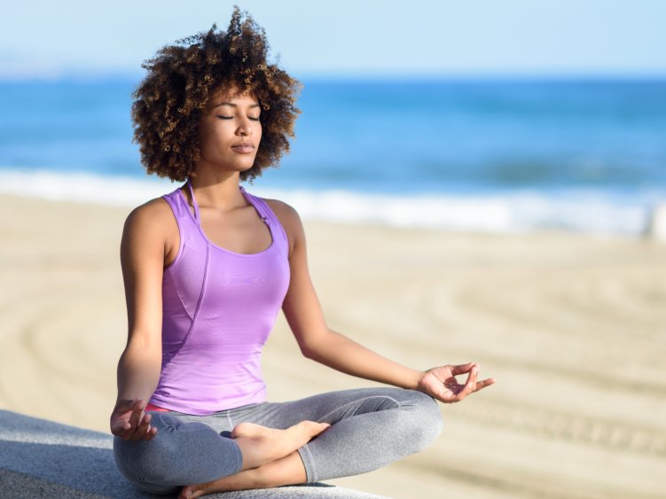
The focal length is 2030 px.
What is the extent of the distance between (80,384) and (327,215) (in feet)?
75.2

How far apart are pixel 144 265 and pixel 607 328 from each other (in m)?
10.6

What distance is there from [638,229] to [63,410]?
752 inches

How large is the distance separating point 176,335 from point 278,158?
1002 millimetres

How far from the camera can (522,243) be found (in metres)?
23.8

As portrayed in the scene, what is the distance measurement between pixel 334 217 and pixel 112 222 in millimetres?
8157

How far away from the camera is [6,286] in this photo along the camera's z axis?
17.5 metres

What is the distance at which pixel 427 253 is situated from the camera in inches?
872

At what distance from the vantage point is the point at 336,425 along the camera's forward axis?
5.53 metres

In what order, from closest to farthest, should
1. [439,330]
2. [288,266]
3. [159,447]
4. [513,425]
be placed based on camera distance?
[159,447] < [288,266] < [513,425] < [439,330]

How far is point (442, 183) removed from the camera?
46.7 metres

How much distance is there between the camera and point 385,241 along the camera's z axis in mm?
23664

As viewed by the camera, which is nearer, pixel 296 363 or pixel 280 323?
pixel 296 363

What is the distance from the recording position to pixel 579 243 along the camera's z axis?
24041mm

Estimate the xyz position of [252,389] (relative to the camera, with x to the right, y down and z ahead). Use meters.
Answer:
(-0.23, 0.40, 5.79)

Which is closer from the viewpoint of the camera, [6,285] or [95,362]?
[95,362]

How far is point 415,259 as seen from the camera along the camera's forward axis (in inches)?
843

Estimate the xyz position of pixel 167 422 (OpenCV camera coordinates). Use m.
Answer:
(-0.43, 0.44, 5.21)

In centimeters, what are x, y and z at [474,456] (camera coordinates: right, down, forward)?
(66, 98, 954)

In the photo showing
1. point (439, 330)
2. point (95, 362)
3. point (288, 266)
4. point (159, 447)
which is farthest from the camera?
point (439, 330)

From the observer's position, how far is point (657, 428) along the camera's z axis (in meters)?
10.5

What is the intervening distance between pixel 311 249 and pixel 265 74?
1641 cm

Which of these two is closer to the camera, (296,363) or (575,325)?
(296,363)
